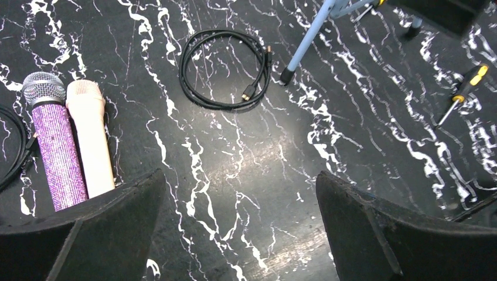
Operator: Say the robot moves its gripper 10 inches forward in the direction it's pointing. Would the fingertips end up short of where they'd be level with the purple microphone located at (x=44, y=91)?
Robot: No.
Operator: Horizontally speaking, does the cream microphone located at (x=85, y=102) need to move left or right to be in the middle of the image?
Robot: Right.
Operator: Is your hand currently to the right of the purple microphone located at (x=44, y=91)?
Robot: Yes.
